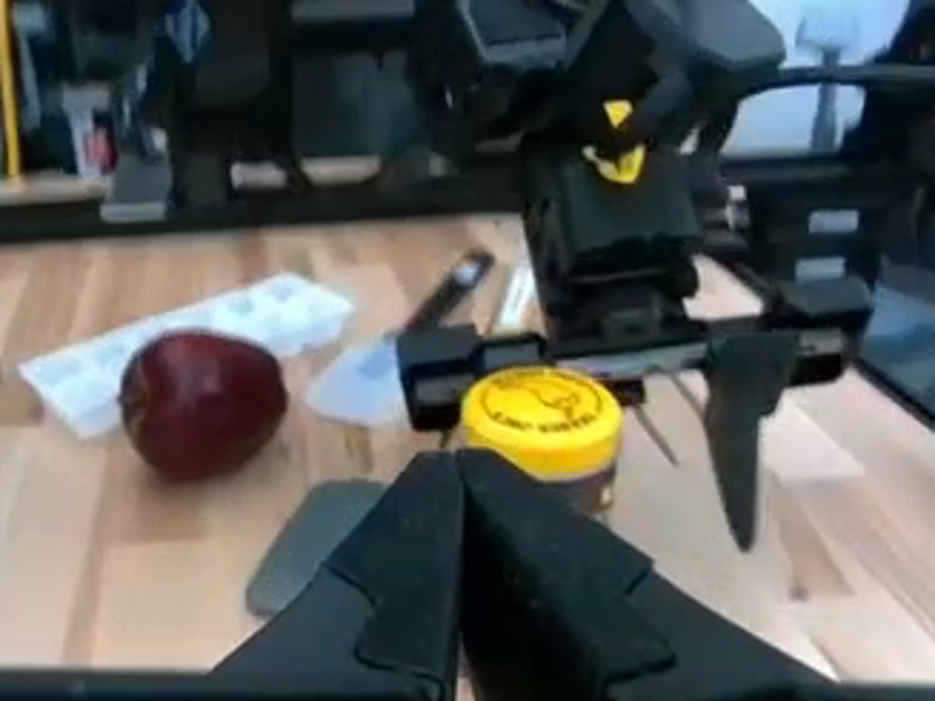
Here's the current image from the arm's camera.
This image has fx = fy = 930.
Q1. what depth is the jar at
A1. about 30.3 centimeters

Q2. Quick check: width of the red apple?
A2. about 7.6 centimeters

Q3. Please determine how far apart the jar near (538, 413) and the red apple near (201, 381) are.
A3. about 17.8 centimeters

